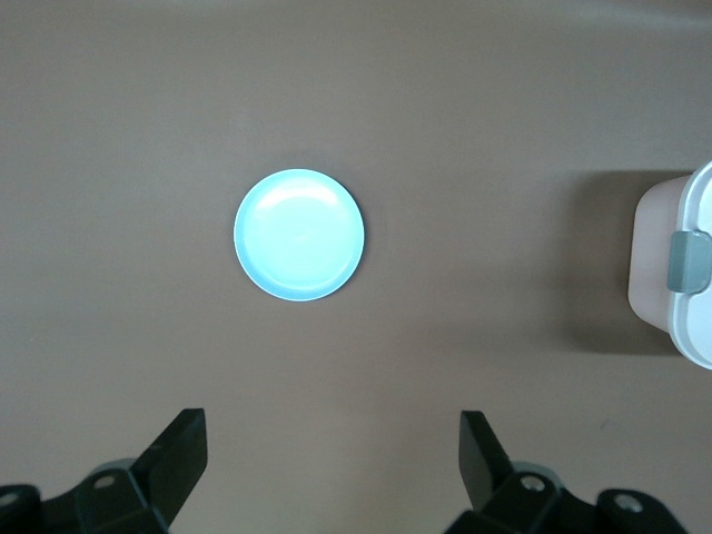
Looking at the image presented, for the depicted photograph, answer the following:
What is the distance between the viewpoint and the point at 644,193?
0.587m

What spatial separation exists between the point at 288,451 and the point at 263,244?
32.2 cm

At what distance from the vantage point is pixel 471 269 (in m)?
0.615

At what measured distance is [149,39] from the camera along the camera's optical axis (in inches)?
23.77

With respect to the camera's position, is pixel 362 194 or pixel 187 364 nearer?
pixel 362 194

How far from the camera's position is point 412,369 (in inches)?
25.11

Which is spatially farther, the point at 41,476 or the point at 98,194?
the point at 41,476

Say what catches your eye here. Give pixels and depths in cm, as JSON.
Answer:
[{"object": "light blue plate", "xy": [298, 235], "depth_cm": 61.9}, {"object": "white lidded box", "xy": [679, 261], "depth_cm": 45.1}]

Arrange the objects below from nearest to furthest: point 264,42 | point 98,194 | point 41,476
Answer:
point 264,42 → point 98,194 → point 41,476

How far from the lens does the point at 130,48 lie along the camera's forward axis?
1.991 ft

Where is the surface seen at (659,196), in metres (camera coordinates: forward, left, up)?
(0.528, -0.370, 0.093)

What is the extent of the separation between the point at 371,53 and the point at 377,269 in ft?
0.977

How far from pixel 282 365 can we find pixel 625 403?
1.669 ft

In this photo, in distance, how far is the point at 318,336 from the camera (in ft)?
2.102

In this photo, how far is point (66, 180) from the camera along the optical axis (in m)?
0.636

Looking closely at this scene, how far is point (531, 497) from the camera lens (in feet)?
0.327

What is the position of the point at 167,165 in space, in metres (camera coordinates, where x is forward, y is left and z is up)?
(0.624, 0.280, 0.155)

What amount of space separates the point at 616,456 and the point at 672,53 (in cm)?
56.7
